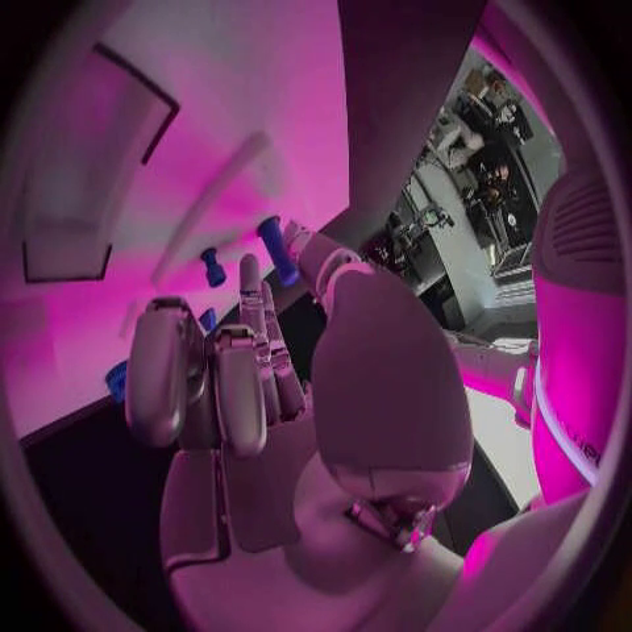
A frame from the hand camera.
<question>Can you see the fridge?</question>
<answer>no</answer>
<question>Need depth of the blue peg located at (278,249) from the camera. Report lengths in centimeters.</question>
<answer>~12.8 cm</answer>
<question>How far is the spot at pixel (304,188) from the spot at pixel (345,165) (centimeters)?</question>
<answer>~4.4 cm</answer>
